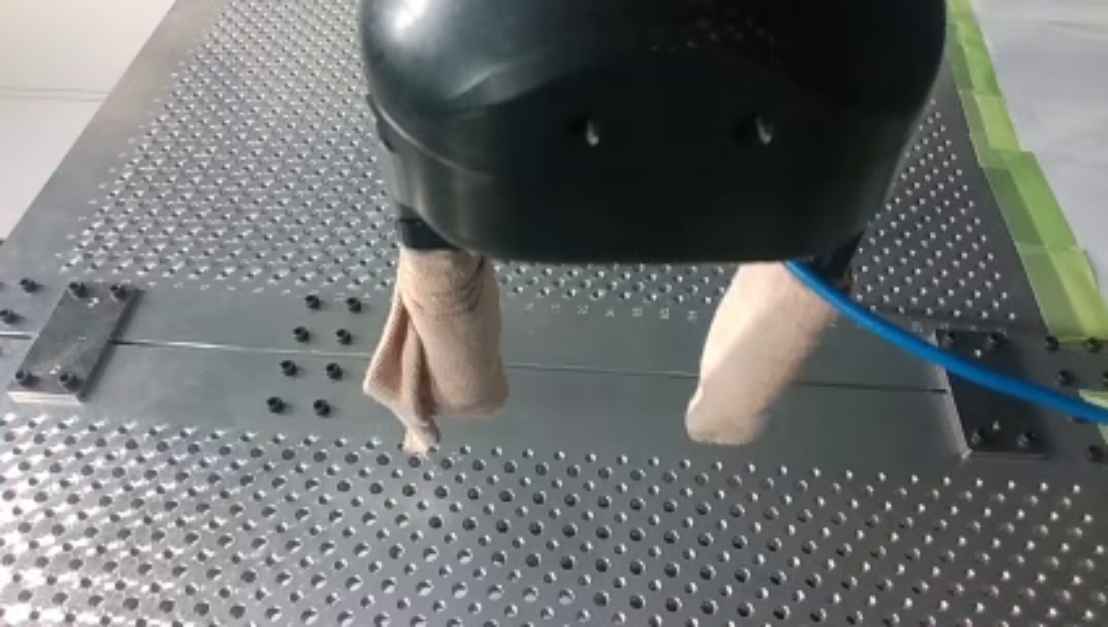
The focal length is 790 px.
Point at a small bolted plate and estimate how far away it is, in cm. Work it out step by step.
Location: (56, 374)
Edge pixels: (40, 400), (108, 285)
Apparent size = √((108 − 40)² + (400 − 285)²) = 134 px
True size ≈ 9.8 cm
Depth = focal length × true size / apparent size = 790 × 9.8 / 134 = 57.8 cm
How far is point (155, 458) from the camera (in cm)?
50.0
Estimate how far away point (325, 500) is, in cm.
48.3
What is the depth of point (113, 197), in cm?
65.0
